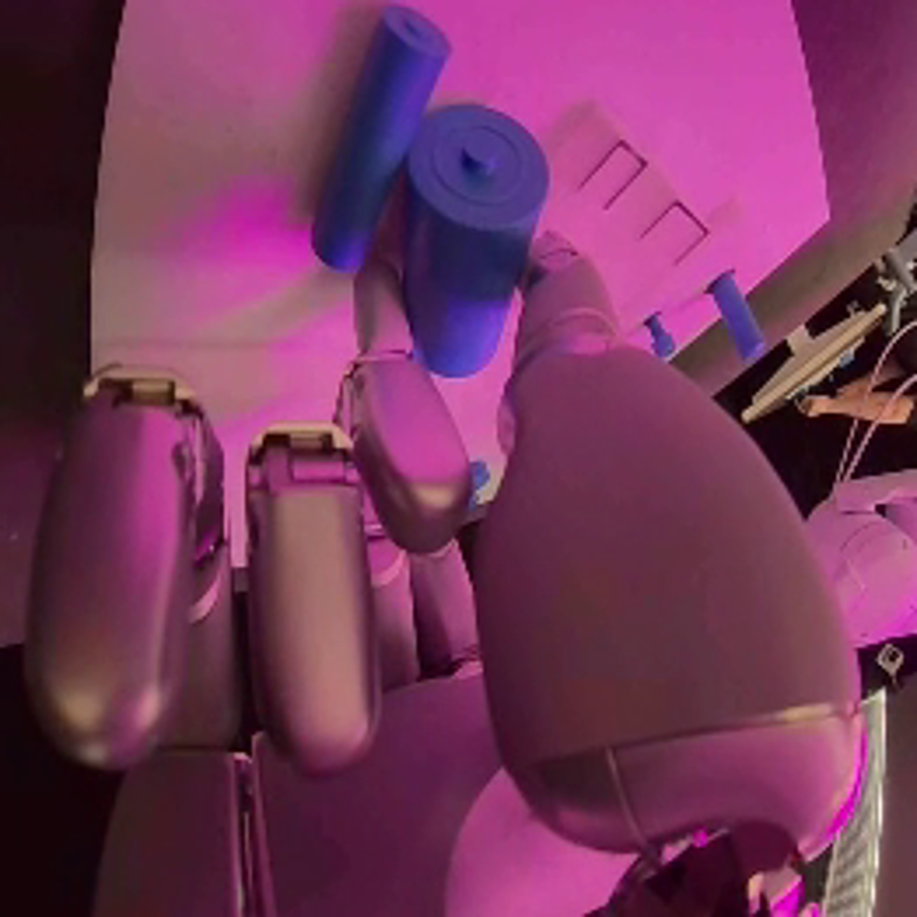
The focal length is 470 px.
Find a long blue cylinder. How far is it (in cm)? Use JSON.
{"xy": [407, 50], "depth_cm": 7.8}
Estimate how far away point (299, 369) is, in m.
0.156
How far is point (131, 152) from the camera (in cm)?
7.4
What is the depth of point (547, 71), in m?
0.107
